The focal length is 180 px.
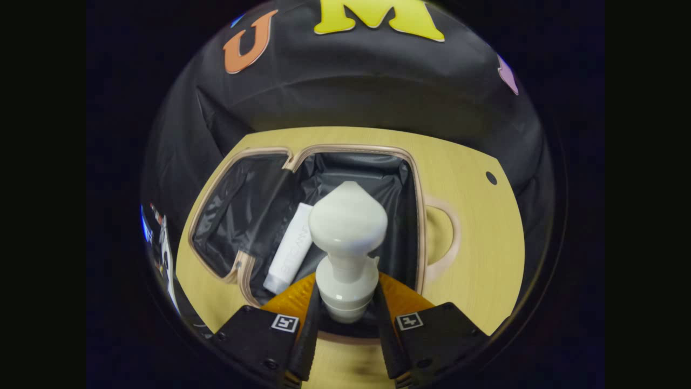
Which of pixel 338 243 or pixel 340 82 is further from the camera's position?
pixel 340 82

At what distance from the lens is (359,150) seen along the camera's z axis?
33.3cm

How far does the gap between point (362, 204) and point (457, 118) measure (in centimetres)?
63.7

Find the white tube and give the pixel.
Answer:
(291,246)

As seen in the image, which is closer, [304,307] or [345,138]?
[304,307]

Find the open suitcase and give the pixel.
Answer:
[415, 216]

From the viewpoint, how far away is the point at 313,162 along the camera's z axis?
35.3 cm

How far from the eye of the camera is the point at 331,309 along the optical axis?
11.6 cm

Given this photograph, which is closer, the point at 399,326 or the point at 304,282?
the point at 399,326

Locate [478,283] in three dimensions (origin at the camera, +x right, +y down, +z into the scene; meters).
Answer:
(0.256, 0.156, 0.234)

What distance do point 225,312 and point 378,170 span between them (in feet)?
1.572

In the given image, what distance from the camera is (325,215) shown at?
0.259 feet

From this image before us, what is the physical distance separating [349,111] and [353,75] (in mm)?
142

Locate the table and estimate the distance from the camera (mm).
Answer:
(481, 243), 274 mm

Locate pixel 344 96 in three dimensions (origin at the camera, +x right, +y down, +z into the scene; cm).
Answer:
(0.4, -39.6, 43.9)

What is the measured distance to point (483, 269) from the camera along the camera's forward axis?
244mm

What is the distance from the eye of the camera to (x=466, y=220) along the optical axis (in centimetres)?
30.9

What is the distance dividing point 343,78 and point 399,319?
0.591 meters

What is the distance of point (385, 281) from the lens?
0.122 m

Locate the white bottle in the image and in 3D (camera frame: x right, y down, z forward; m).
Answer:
(348, 248), at (0.002, 0.017, 0.072)

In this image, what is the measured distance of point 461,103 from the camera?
0.378m
